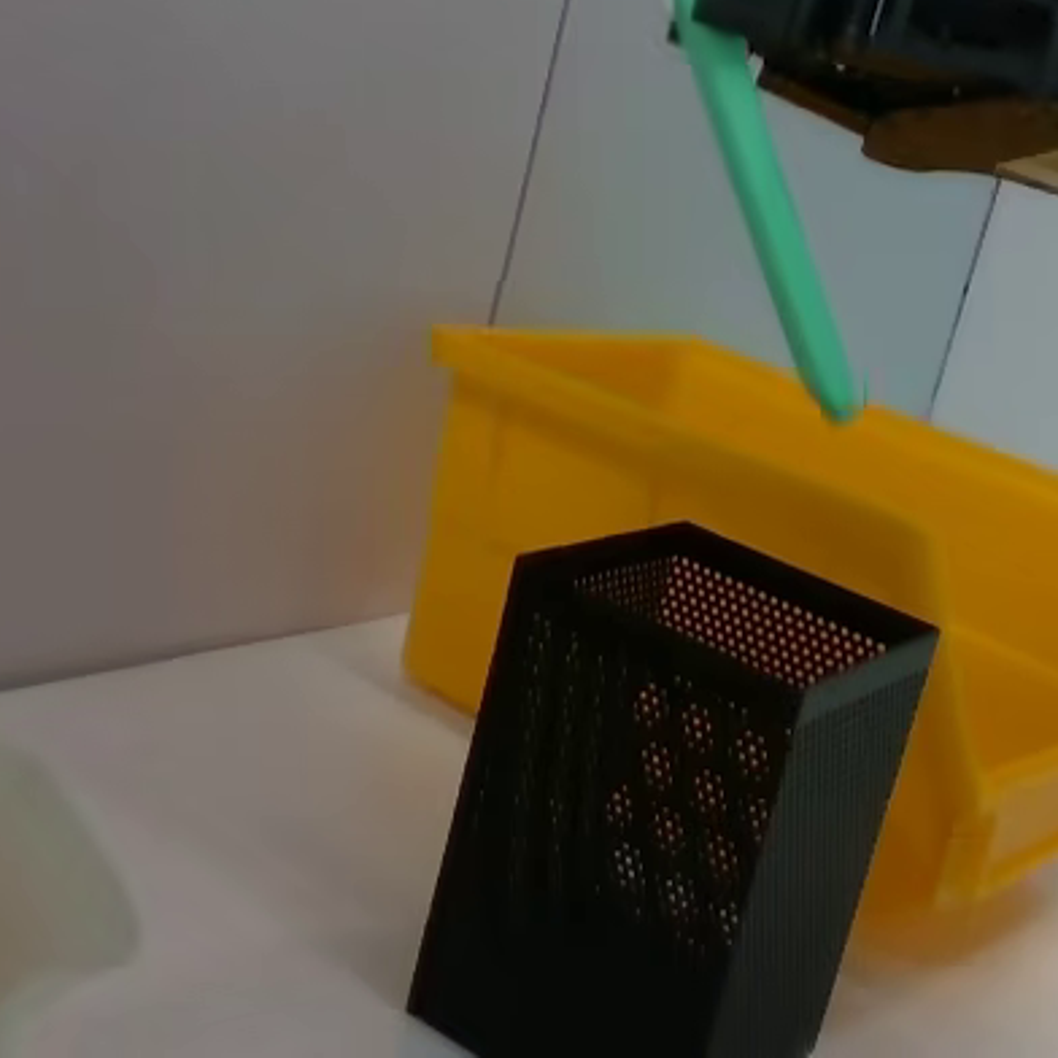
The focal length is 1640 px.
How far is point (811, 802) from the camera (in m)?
0.33
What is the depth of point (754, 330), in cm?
73.9
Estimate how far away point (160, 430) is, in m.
0.48
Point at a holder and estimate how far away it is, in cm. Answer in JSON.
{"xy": [665, 816], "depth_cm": 32.8}
